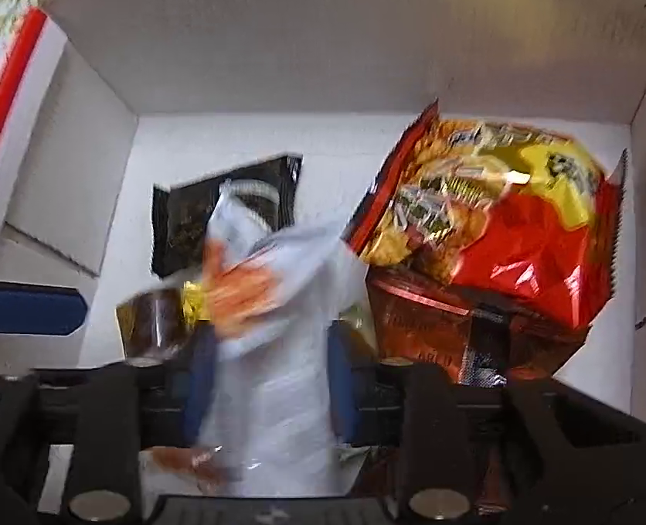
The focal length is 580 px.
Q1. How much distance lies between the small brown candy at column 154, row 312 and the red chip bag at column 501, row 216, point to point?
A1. about 155 mm

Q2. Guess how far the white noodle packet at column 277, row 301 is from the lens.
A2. about 125 mm

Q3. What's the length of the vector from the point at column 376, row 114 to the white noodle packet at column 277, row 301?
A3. about 184 mm

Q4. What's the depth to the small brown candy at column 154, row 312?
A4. about 254 mm

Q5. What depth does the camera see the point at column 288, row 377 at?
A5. about 125 mm

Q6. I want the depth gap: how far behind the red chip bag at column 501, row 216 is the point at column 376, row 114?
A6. about 87 mm

